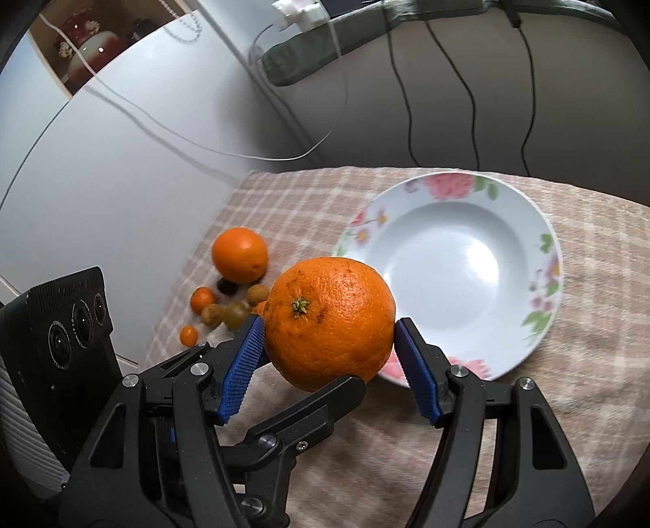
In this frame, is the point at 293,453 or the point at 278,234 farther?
the point at 278,234

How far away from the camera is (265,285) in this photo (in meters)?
0.265

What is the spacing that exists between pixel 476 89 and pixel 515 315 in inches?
11.71

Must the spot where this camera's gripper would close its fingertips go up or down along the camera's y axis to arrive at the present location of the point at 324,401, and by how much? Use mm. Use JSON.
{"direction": "down", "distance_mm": 20}

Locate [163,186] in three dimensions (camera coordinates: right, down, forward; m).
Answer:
(-0.287, -0.124, 0.362)

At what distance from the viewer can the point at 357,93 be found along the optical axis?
1.175 feet

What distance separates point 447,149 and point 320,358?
393 mm

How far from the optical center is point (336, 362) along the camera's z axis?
9.9 centimetres

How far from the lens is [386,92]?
0.327m

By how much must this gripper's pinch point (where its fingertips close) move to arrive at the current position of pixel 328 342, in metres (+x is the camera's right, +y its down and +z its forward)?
(-0.001, -0.001, -0.029)

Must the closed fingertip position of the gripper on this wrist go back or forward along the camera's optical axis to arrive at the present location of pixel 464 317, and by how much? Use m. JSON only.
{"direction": "forward", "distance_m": 0.027}

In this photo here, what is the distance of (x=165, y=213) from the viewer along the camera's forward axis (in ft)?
1.234

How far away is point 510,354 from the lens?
107mm

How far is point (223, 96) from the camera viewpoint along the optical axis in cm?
39.3

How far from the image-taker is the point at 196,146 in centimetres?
38.9

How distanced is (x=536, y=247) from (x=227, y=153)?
50.4 cm

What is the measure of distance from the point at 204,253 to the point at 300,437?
1.266 ft

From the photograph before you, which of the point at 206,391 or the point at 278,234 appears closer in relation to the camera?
the point at 206,391

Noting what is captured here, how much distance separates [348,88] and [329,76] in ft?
0.136

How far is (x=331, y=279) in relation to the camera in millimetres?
113

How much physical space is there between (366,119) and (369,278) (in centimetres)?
38.6

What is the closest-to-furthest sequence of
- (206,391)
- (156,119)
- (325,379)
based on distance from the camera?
1. (206,391)
2. (325,379)
3. (156,119)

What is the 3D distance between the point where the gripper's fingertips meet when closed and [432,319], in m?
0.086

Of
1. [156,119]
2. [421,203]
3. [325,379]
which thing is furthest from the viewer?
[156,119]

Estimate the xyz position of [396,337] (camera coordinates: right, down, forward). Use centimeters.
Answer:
(3.3, 3.9, 11.2)

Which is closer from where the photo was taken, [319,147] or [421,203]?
[421,203]

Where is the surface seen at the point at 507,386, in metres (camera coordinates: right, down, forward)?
(0.066, 0.048, 0.065)
